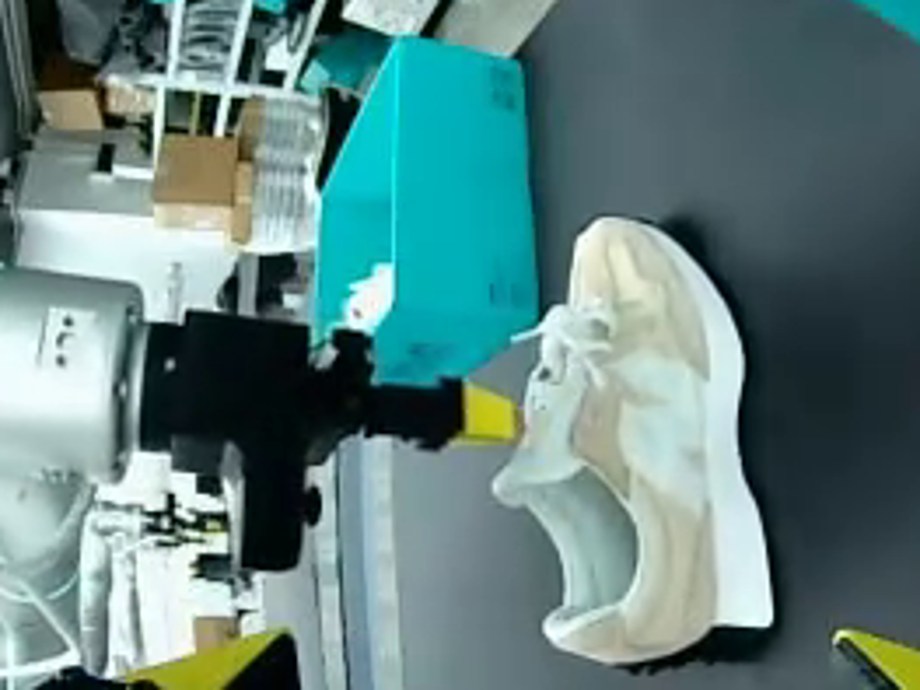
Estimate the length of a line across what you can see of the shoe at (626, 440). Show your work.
Physical span ≈ 12.8 cm
Edge pixels: (515, 454), (737, 427)
Span in pixels = √((737 − 515)² + (454 − 427)²) = 224 px
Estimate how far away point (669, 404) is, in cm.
40.8
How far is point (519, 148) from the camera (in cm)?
70.4
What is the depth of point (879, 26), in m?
0.343
